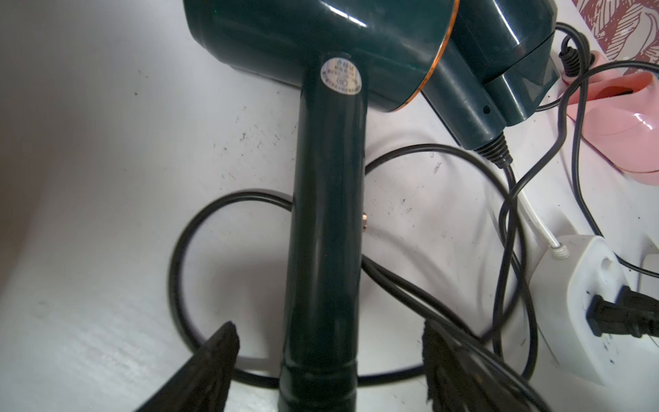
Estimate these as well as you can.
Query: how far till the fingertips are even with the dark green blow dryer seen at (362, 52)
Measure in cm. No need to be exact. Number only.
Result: 6
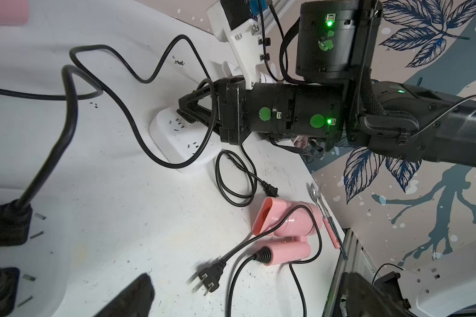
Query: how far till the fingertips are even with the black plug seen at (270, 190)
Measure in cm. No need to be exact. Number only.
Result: 31
